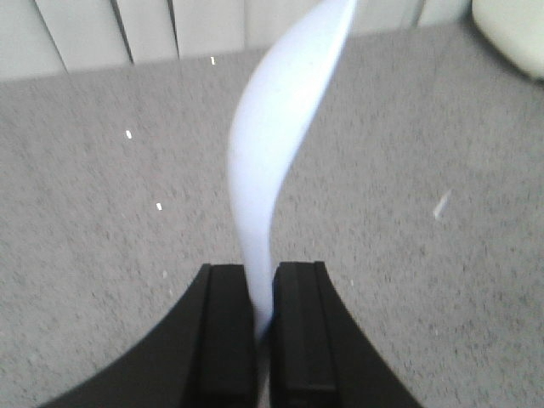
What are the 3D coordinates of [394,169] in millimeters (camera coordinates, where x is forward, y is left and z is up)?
(475, -150, 20)

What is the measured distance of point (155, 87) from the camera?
21.29 inches

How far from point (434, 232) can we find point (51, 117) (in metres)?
0.451

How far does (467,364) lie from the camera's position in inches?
13.90

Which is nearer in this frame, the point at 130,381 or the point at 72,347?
the point at 130,381

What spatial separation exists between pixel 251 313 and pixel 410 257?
13.87 inches

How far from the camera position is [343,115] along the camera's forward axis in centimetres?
52.4

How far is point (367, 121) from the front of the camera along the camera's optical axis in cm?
51.9

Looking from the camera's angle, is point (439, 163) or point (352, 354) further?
point (439, 163)

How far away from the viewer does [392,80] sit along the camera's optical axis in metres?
0.565

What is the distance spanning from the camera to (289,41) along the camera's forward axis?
3.77 inches

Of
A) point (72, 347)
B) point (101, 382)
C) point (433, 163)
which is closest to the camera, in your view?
point (101, 382)

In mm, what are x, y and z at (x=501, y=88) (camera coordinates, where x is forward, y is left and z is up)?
(560, -318, 130)

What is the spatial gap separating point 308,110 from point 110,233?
0.369 meters

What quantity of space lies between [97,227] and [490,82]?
20.70 inches

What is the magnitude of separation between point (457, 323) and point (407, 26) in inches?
17.75

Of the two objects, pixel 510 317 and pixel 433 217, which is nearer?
pixel 510 317

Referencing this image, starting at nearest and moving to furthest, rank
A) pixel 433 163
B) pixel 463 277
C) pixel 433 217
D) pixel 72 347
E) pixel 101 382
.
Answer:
1. pixel 101 382
2. pixel 72 347
3. pixel 463 277
4. pixel 433 217
5. pixel 433 163

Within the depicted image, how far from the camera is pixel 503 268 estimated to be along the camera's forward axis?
1.334 ft

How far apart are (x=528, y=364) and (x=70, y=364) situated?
0.379 meters

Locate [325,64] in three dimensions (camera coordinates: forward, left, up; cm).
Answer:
(8.8, -1.4, 2.6)

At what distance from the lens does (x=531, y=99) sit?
21.62 inches

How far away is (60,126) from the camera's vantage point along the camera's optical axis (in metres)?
0.497
